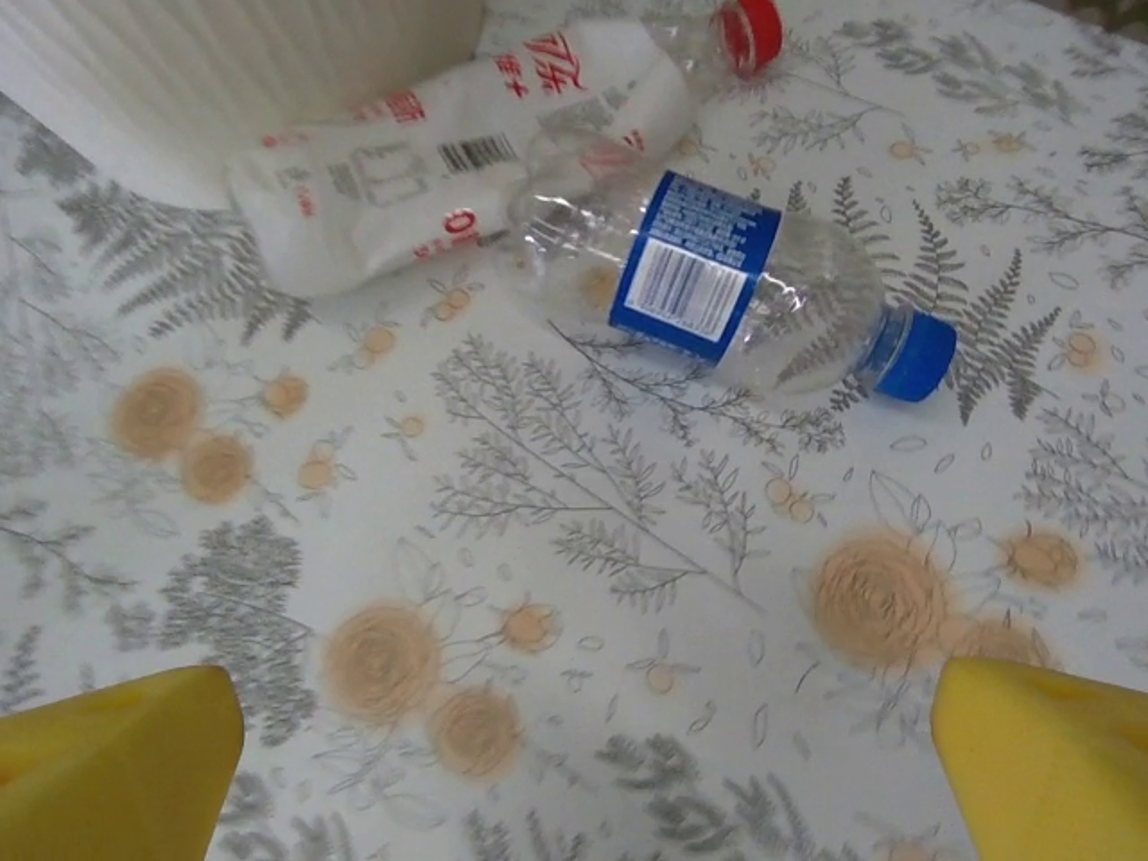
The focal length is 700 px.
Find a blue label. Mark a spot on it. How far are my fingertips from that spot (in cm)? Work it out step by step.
Where the fingertips would meet: pixel (588, 696), depth ~ 9.3 cm
Blue label: pixel (704, 243), depth ~ 22.0 cm
Forward = object depth - fingertip depth = 22.0 - 9.3 = 12.7 cm
Right of the fingertips ~ 3.8 cm
Down from the fingertips ~ -9.4 cm
Total distance = sqrt(forward**2 + right**2 + down**2) = sqrt(12.7**2 + 3.8**2 + (-9.4)**2) = 16.3 cm
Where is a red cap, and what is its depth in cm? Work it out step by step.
Location: (759, 40)
Opposite edges: (727, 41), (782, 27)
Size in pixels = sqrt((782 - 727)**2 + (41 - 27)**2) = 57 px
Real size ~ 2.3 cm
Depth = focal length * real size / size in pixels = 700 * 2.3 / 57 = 28.2 cm
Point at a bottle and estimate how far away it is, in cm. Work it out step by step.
Location: (763, 291)
Opposite edges: (508, 203), (948, 366)
Size in pixels = sqrt((948 - 508)**2 + (366 - 203)**2) = 469 px
Real size ~ 15.7 cm
Depth = focal length * real size / size in pixels = 700 * 15.7 / 469 = 23.4 cm
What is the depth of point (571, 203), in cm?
23.2
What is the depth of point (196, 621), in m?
0.259
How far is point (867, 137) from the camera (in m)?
0.298
